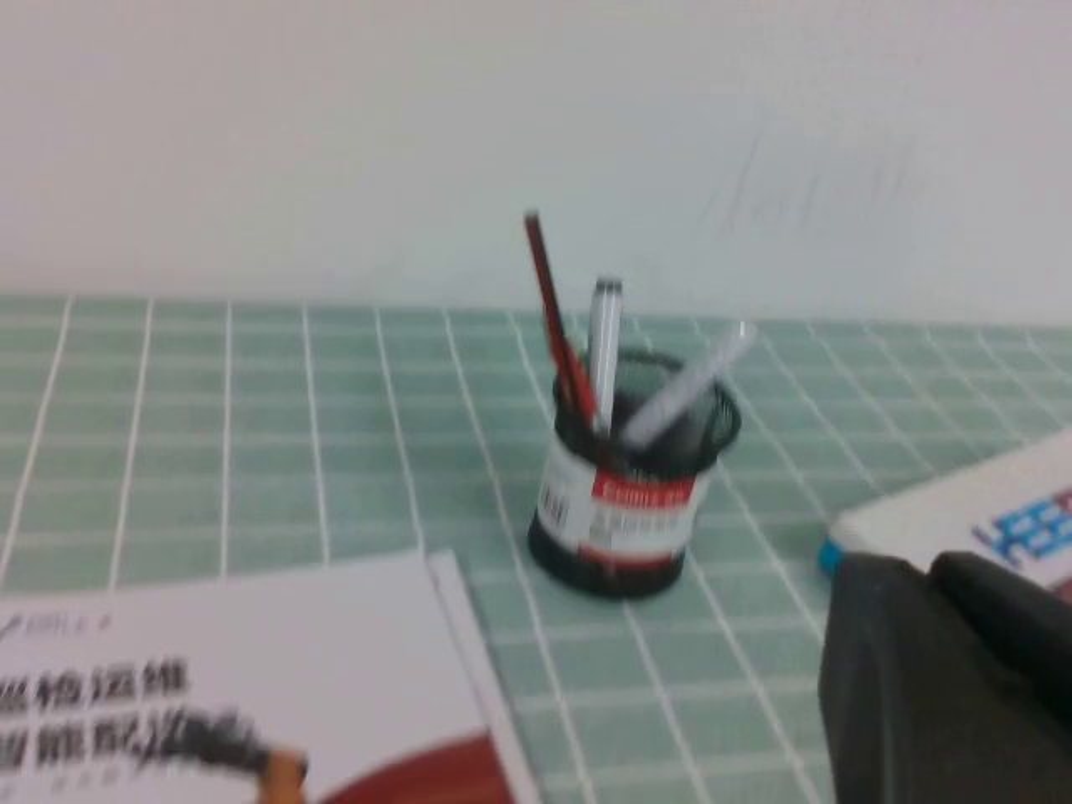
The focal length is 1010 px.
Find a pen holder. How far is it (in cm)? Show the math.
Position in the image: (612, 526)
Edge pixels: (552, 443), (699, 503)
Apparent size = √((699 - 552)² + (503 - 443)²) = 159 px
True size ≈ 7.5 cm
Distance from the camera = focal length × true size / apparent size = 1010 × 7.5 / 159 = 47.6 cm
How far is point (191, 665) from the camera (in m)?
0.43
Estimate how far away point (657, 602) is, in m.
0.50
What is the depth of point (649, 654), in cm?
47.2
